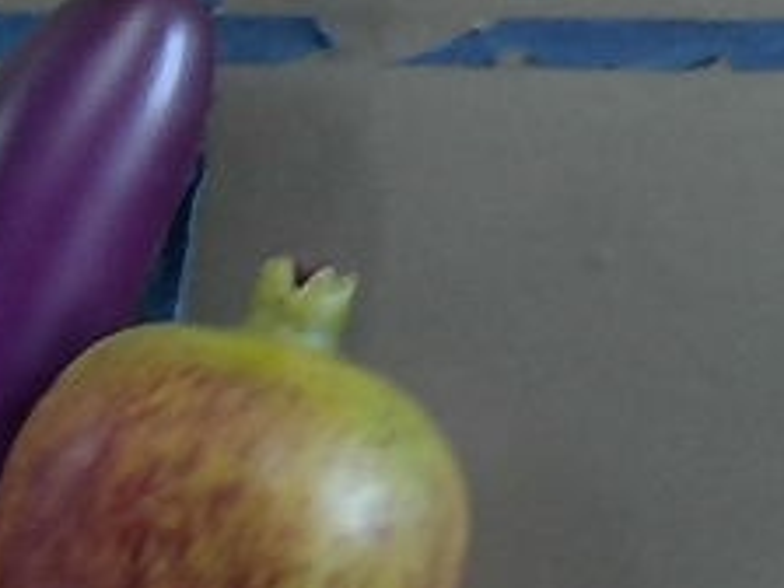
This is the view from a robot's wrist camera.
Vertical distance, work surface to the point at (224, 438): 0.072 metres
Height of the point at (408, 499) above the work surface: 0.057 metres
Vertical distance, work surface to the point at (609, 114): 0.000 metres
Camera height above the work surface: 0.290 metres
